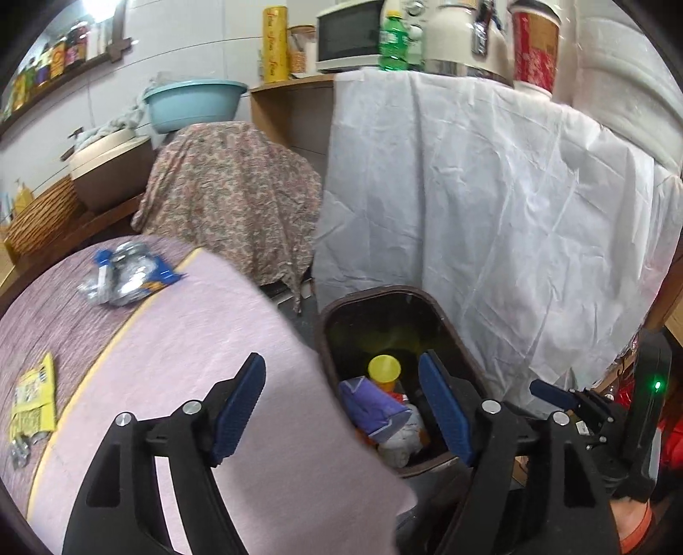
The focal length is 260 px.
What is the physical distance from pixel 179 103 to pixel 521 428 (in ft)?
2.800

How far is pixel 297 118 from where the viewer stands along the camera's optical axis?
97.7cm

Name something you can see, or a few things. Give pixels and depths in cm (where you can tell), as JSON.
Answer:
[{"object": "teal basin", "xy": [192, 102], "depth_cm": 49.6}, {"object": "pink-clothed table", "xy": [179, 341], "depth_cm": 18.8}, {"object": "white sheet", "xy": [490, 205], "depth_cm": 32.9}, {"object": "floral cloth", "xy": [230, 192], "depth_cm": 64.2}, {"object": "silver-blue wrapper", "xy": [127, 273], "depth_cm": 20.3}, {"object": "yellow wrapper", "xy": [33, 397]}]

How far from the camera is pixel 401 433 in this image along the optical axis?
0.471 meters

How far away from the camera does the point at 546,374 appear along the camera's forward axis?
11.82 inches

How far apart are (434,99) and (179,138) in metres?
0.607

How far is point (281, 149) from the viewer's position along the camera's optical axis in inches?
28.55

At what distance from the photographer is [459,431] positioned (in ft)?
0.224

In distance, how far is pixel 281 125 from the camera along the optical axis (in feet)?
3.350

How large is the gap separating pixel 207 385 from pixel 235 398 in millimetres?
105

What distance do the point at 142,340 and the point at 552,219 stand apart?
0.492m

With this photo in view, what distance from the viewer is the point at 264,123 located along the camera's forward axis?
38.12 inches

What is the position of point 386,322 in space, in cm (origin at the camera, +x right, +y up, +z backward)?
(8.6, -6.9, -50.4)

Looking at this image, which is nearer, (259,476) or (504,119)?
(259,476)

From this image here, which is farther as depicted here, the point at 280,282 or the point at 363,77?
the point at 280,282

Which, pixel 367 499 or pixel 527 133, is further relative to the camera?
pixel 527 133

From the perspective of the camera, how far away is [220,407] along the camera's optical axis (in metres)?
0.074

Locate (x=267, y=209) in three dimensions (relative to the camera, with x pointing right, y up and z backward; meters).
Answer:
(-0.223, 0.234, -0.747)
